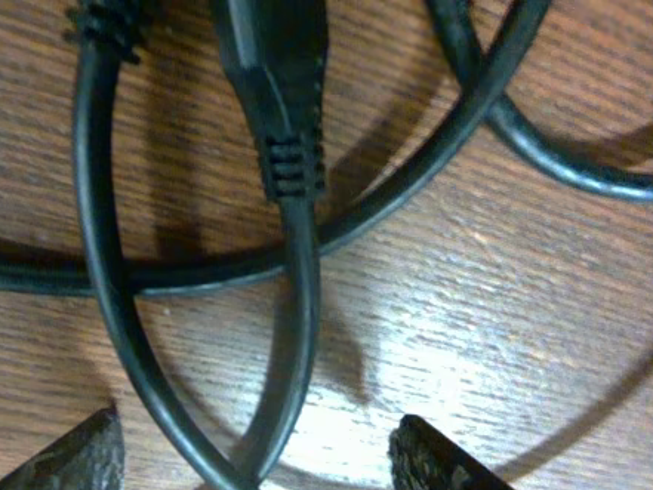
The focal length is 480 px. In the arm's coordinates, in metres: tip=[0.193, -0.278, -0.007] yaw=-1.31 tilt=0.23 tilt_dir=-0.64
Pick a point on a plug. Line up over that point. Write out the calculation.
Plug: pixel (271, 30)
Going straight down, the gripper lands at: (256, 415)
Gap right in the picture ≈ -0.001 m
Gap up in the picture ≈ 0.073 m
Picture right, in the arm's axes = (cos(yaw), sin(yaw)) = (cos(-1.31), sin(-1.31)) = (0.258, -0.966)
Picture up, in the arm's axes = (-sin(yaw), cos(yaw)) = (0.966, 0.258)
Move = gap right * picture right + gap up * picture up = -0.001 * (0.258, -0.966) + 0.073 * (0.966, 0.258) = (0.070, 0.020) m
New position = tip + move = (0.193, -0.278) + (0.070, 0.020) = (0.263, -0.258) m
Distance to move = sqrt(0.070^2 + 0.020^2) = 0.073 m
Already lined up (within 0.02 m)? 0.073 >= 0.02, so no
